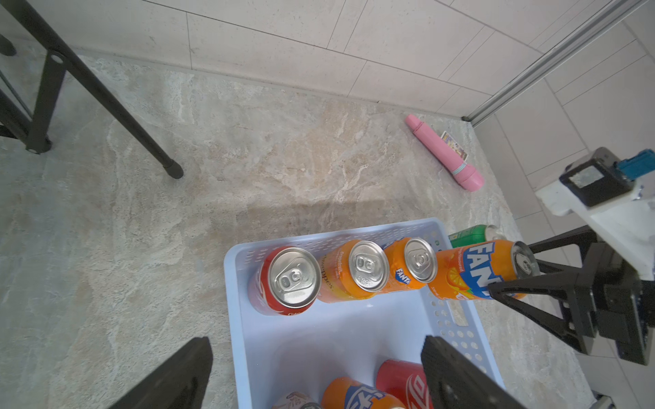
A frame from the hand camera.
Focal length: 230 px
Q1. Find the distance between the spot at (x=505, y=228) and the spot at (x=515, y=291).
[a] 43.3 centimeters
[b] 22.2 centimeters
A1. [a] 43.3 centimeters

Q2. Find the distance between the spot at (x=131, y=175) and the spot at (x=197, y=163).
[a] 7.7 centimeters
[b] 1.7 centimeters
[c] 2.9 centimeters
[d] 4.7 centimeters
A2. [a] 7.7 centimeters

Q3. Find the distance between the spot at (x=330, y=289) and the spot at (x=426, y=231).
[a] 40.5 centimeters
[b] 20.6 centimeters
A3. [b] 20.6 centimeters

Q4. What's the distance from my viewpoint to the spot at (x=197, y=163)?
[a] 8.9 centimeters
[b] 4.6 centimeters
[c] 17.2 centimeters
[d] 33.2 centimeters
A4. [d] 33.2 centimeters

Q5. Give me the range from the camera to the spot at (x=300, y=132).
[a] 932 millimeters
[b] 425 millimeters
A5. [b] 425 millimeters

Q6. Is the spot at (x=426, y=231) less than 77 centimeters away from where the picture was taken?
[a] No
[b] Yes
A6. [b] Yes

